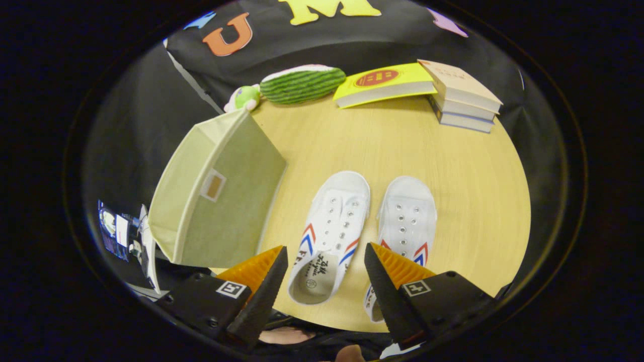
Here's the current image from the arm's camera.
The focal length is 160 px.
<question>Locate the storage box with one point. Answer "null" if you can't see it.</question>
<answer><216, 196></answer>
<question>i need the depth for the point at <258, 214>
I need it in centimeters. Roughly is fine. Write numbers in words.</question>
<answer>Twenty-eight centimetres</answer>
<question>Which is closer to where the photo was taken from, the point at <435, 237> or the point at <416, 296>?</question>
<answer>The point at <416, 296></answer>
